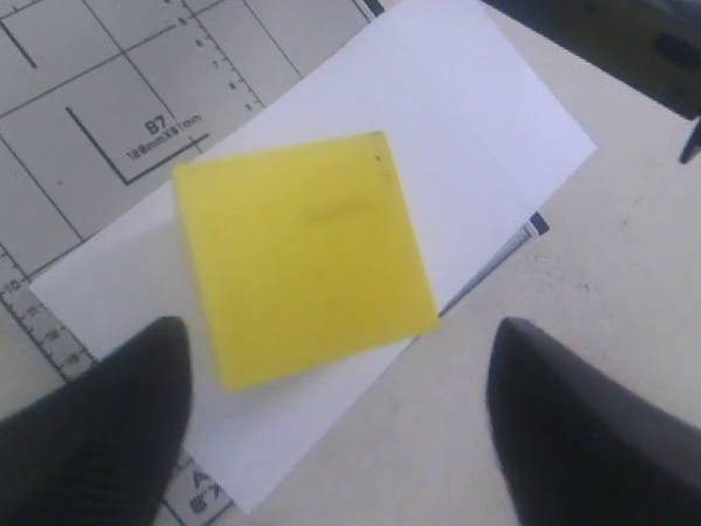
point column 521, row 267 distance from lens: 28 centimetres
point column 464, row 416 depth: 26 centimetres
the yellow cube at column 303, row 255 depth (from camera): 16 centimetres
